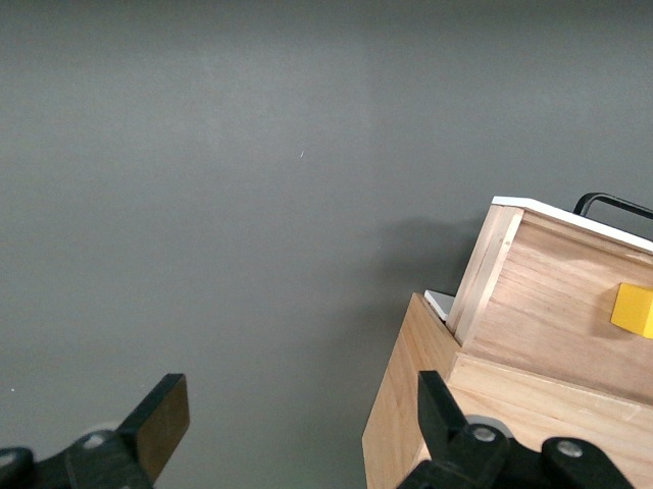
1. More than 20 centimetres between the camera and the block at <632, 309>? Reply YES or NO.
YES.
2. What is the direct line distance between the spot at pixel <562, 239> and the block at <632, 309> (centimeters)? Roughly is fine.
11 centimetres.
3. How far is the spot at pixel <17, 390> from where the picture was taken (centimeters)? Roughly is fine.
62 centimetres.
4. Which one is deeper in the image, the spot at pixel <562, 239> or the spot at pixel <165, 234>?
The spot at pixel <165, 234>.
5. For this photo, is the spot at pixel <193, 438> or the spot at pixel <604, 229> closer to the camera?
The spot at pixel <604, 229>.
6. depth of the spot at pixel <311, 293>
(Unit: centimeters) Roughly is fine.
58 centimetres.
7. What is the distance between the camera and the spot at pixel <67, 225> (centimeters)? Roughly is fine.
57 centimetres.
